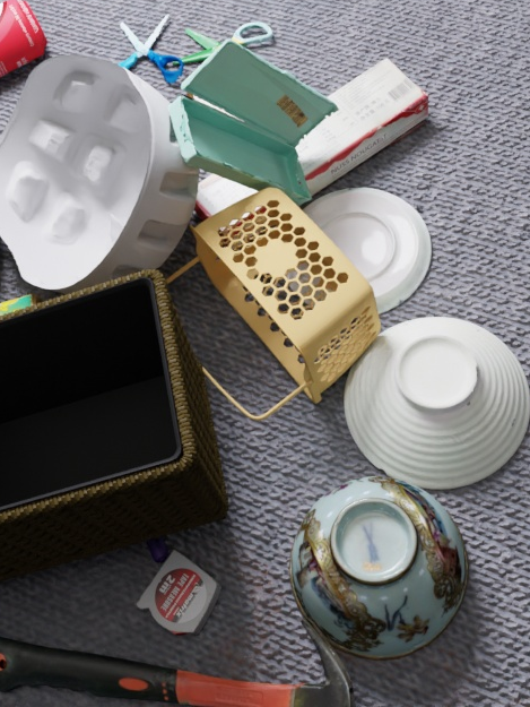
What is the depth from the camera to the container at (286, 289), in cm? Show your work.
Edges: (192, 228), (336, 380)
Actual size across the line of sight: about 20.1 cm
Size in the image = sqrt((336 - 192)^2 + (380 - 228)^2) = 209 px
Focal length: about 1040 px
Distance = focal length * actual size / size in the image = 1040 * 20.1 / 209 = 100.0 cm
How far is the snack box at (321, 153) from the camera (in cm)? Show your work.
Edges: (201, 217), (410, 79)
Actual size across the line of sight: about 27.1 cm
Size in the image = sqrt((410 - 201)^2 + (217 - 79)^2) = 250 px
Distance = focal length * actual size / size in the image = 1040 * 27.1 / 250 = 112.7 cm
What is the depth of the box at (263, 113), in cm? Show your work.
Edges: (227, 41), (305, 204)
Actual size across the line of sight: about 17.3 cm
Size in the image = sqrt((305 - 227)^2 + (204 - 41)^2) = 181 px
Distance = focal length * actual size / size in the image = 1040 * 17.3 / 181 = 99.4 cm
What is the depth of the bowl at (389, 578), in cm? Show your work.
Edges: (378, 476), (378, 659)
Actual size across the line of sight: about 15.7 cm
Size in the image = 659 - 476 = 183 px
Distance = focal length * actual size / size in the image = 1040 * 15.7 / 183 = 89.2 cm
